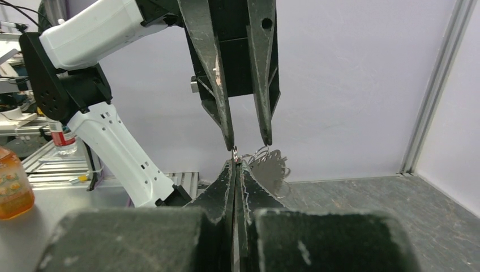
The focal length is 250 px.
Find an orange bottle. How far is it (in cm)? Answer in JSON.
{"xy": [17, 198], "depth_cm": 56.3}
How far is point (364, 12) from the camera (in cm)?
63.5
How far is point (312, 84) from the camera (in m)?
0.70
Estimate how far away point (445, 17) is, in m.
0.66
